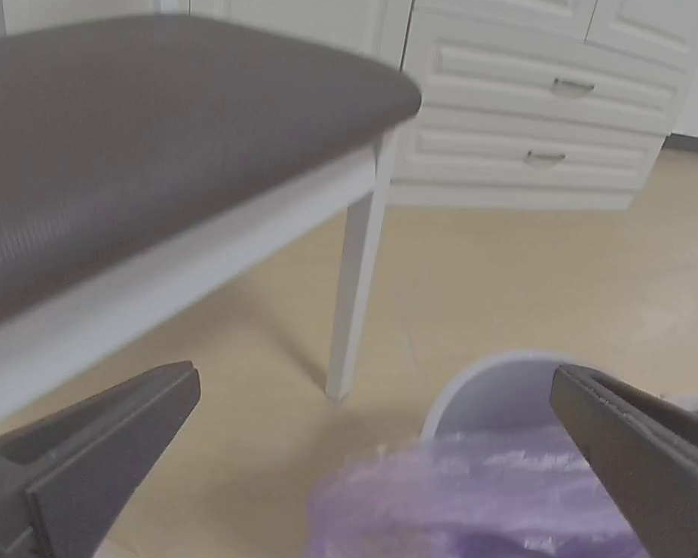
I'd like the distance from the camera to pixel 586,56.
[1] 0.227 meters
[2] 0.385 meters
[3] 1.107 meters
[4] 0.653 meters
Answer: [4] 0.653 meters
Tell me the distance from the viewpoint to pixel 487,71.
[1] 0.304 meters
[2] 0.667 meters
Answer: [2] 0.667 meters
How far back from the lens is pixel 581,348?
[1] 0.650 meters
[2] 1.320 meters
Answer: [1] 0.650 meters
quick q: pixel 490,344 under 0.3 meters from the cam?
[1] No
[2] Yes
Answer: [1] No
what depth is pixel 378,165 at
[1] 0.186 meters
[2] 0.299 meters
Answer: [2] 0.299 meters
